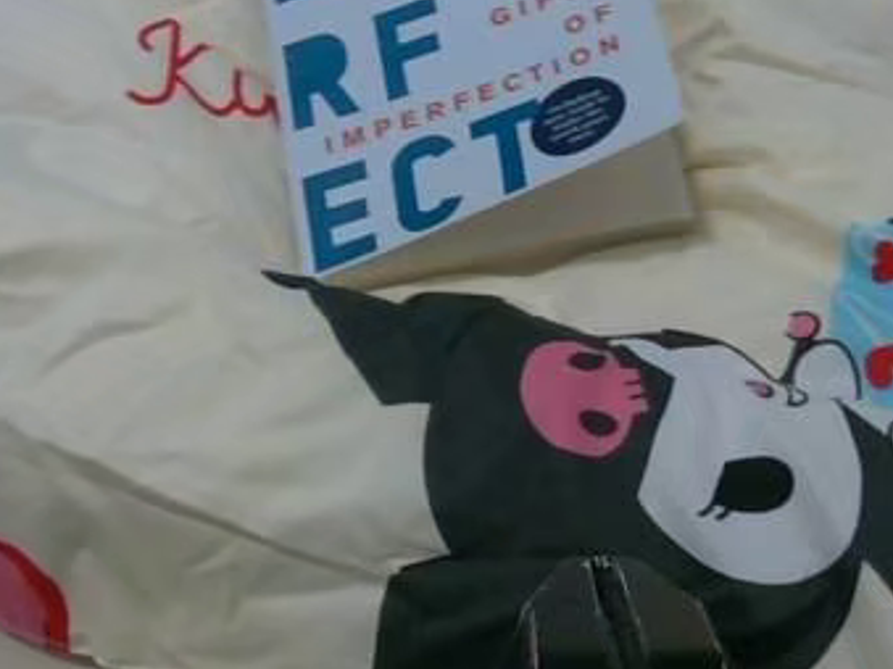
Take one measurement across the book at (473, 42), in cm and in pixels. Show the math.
Physical size ≈ 14.0 cm
Edge pixels: (278, 71), (656, 16)
Size in pixels = √((656 - 278)² + (71 - 16)²) = 382 px
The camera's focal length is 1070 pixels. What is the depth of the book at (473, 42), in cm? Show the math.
Depth = focal length × physical size / size in pixels = 1070 × 14.0 / 382 = 39.2 cm
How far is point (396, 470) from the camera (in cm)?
30.8
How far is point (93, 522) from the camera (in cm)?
31.8
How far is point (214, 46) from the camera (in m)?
0.396
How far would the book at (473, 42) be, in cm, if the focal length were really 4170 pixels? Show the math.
Depth = focal length × physical size / size in pixels = 4170 × 14.0 / 382 = 152.8 cm
